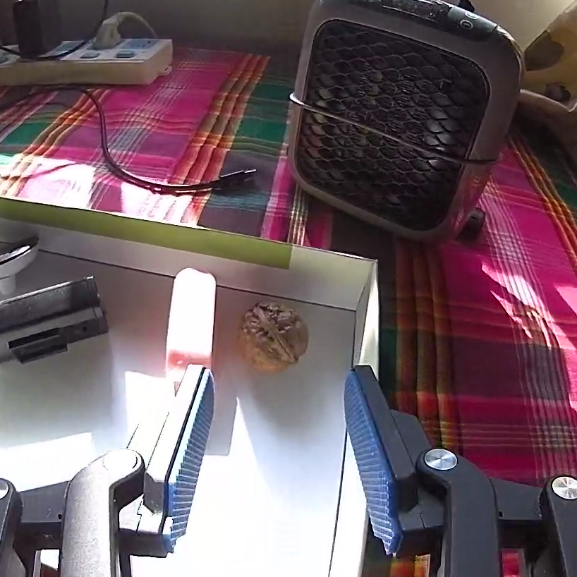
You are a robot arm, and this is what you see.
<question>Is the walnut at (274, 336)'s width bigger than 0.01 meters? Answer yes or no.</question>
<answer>yes</answer>
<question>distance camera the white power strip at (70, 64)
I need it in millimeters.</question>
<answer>The depth is 366 millimeters.</answer>
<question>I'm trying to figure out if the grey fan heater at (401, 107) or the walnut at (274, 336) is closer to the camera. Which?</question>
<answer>Should be the walnut.</answer>
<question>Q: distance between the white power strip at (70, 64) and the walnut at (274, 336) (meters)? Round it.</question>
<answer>approx 0.37 meters</answer>
